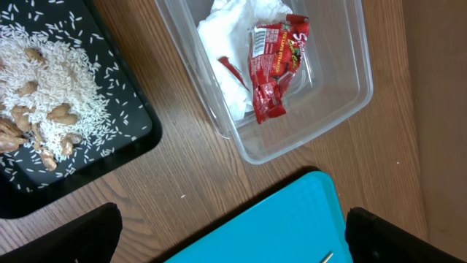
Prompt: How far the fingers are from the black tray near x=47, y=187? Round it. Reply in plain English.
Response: Looks like 28 cm.

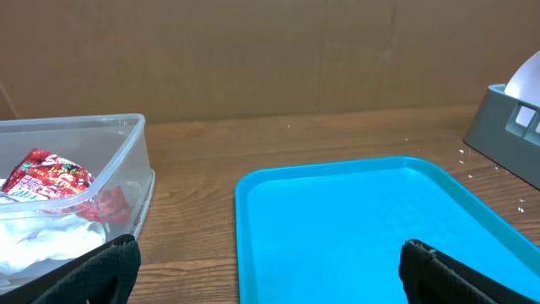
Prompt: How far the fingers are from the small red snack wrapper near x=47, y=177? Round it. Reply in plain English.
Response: Looks like 33 cm.

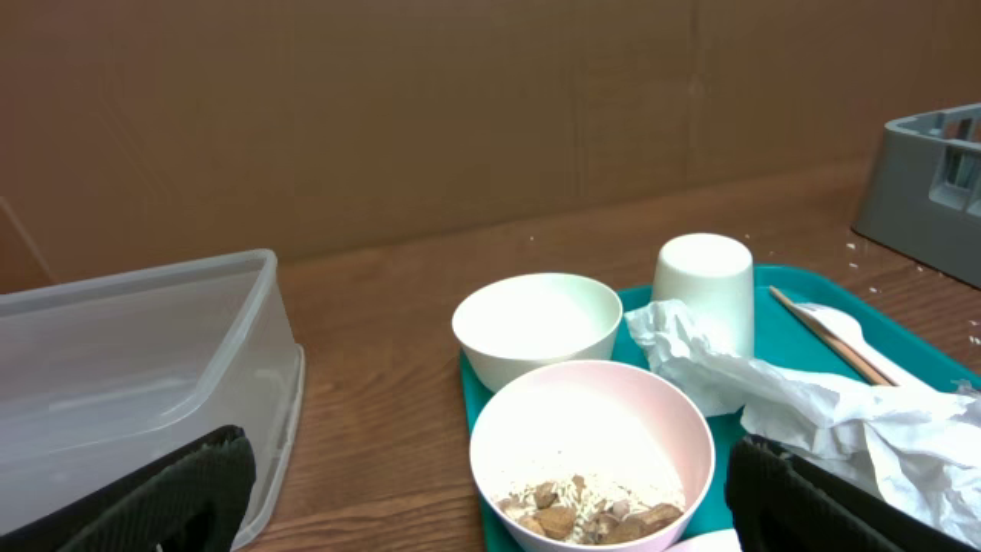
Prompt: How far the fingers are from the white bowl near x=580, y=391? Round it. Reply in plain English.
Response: Looks like 20 cm.

